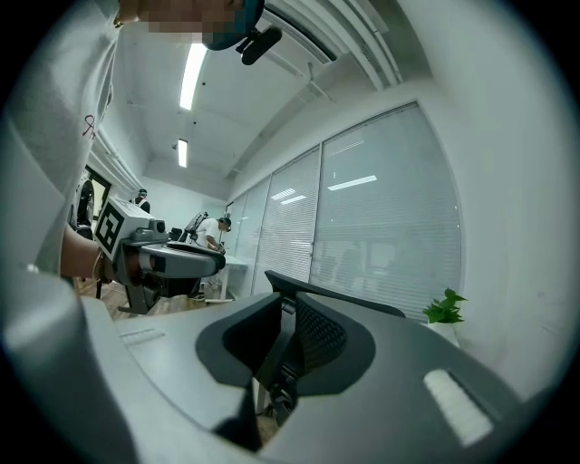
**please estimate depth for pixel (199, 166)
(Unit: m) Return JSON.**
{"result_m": 4.01}

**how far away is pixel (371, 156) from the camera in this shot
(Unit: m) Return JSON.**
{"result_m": 1.02}

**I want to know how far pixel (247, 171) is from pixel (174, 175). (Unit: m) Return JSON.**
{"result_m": 2.67}

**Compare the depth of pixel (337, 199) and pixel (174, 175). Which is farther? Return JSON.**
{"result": "pixel (174, 175)"}

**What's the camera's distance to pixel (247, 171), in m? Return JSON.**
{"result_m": 3.57}

